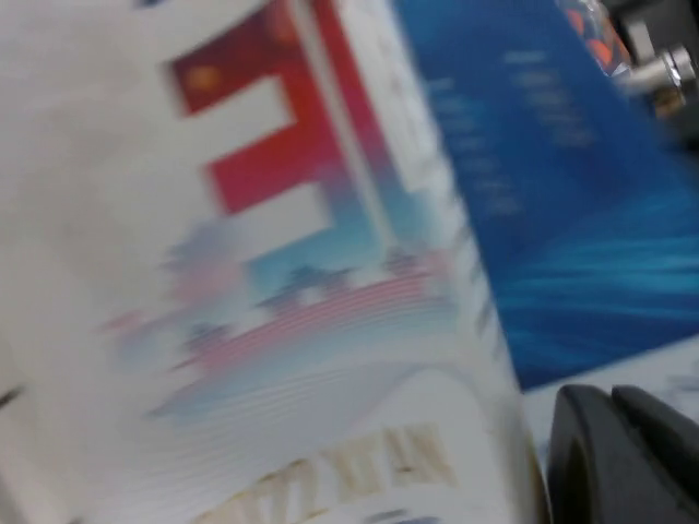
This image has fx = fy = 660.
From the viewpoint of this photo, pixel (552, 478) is 11.4 centimetres away.
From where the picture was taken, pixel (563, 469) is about 10.7 centimetres away.
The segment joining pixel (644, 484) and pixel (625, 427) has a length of 1.6 centimetres.
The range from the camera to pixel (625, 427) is 9.4 centimetres.
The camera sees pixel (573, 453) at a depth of 9.9 centimetres.
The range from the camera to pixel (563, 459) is 10.7 centimetres.
